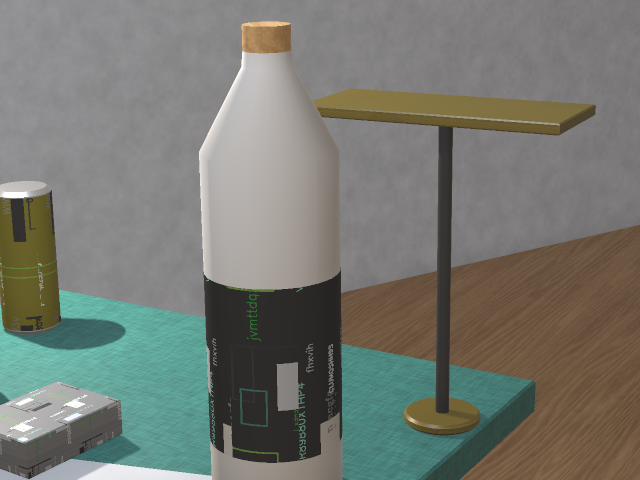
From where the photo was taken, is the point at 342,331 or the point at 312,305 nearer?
the point at 312,305

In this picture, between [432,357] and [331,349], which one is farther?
[432,357]

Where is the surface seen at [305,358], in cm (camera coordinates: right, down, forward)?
(-0.9, 7.4, 80.0)

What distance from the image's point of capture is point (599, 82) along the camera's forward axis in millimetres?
4331

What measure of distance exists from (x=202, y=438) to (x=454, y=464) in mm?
186

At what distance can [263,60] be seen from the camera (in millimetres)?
773

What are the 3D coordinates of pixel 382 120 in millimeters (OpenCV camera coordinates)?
(43, -83, 890)

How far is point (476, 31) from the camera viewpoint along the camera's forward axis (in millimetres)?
3973

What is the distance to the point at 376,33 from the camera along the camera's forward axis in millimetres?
3755

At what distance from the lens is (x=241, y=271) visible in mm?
783

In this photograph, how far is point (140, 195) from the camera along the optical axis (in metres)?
3.424

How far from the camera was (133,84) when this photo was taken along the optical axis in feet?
10.967

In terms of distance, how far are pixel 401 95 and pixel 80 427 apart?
33.6cm

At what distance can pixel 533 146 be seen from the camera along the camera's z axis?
166.08 inches

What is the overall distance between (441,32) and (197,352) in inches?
114.32

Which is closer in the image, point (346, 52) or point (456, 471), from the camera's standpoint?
point (456, 471)

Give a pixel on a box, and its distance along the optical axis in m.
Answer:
(54, 427), 0.901 m

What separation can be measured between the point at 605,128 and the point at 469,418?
11.756ft
